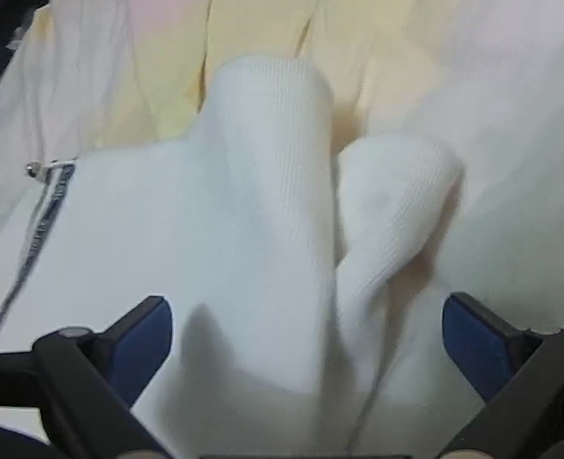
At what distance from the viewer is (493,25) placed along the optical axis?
19.4 cm

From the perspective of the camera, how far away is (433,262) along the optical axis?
0.537 ft

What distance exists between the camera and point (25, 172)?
15.86 inches

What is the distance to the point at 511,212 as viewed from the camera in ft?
0.518

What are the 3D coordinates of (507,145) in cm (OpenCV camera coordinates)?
(7.3, -2.7, 17.0)

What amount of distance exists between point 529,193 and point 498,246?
1.8 cm

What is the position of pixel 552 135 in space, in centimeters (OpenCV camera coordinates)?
(8.5, -2.8, 15.9)

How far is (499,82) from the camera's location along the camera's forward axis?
0.599 feet

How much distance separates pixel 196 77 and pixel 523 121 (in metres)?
0.194

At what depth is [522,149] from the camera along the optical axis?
165 mm

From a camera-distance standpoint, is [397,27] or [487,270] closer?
[487,270]

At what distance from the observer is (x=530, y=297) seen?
0.483 ft

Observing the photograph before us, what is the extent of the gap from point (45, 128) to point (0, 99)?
162mm

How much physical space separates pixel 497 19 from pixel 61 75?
14.57 inches

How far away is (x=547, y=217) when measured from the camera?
15.0cm

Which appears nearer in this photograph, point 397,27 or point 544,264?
point 544,264

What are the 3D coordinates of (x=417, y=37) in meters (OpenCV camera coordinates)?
(0.056, -0.080, 0.218)

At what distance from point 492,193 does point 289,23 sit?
0.159 metres

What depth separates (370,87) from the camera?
222mm

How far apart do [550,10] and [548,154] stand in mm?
64
